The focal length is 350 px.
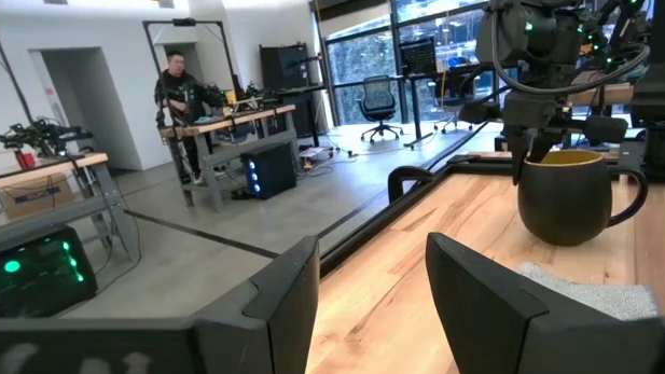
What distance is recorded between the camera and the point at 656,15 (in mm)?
503

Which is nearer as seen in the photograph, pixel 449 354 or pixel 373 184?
pixel 449 354

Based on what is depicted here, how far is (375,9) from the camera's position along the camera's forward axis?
15.211 ft

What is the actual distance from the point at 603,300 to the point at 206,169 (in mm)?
2981

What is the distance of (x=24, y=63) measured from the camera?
364.0 cm

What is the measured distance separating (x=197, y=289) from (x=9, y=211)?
4.593 ft

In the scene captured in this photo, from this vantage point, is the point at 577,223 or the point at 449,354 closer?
the point at 449,354

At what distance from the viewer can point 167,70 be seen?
9.708ft

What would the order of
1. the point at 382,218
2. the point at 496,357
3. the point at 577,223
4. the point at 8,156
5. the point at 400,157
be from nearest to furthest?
1. the point at 496,357
2. the point at 577,223
3. the point at 382,218
4. the point at 8,156
5. the point at 400,157

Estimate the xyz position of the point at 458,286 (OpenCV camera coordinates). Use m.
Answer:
(0.030, 0.024, 0.082)

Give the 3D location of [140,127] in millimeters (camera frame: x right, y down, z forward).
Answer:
(-2452, -758, 4483)

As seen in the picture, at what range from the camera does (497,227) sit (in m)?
0.513

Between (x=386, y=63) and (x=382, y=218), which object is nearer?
(x=382, y=218)

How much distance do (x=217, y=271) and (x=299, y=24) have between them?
4039 millimetres

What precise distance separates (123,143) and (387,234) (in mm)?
4911

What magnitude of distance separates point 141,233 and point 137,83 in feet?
8.142

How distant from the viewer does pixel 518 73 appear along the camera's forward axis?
0.429 m

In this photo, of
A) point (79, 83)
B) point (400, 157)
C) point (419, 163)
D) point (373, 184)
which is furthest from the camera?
point (79, 83)

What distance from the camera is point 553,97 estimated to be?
1.231 feet

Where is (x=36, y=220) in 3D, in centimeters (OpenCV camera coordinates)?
(-154.8, 17.5, 183.1)

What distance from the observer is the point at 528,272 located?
1.209ft

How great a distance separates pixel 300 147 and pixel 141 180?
2.150 metres

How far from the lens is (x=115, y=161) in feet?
15.608
